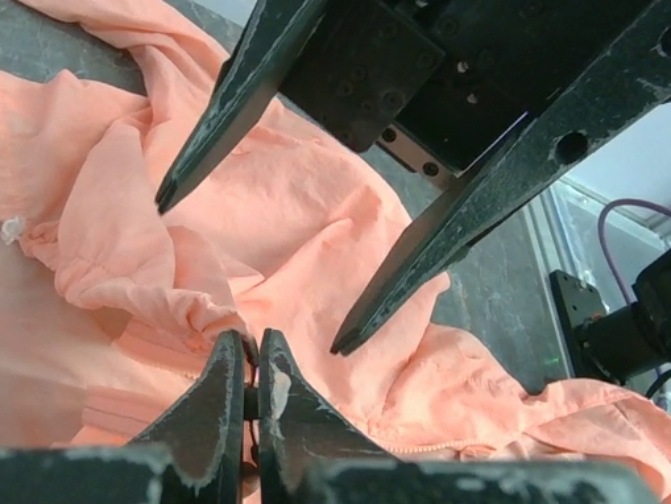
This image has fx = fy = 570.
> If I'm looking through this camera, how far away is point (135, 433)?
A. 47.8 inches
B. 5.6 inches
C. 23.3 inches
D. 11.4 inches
D. 11.4 inches
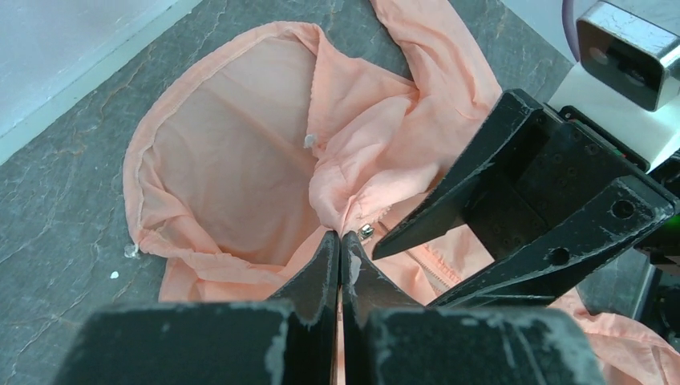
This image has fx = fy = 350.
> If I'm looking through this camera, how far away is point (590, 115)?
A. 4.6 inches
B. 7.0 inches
B. 7.0 inches
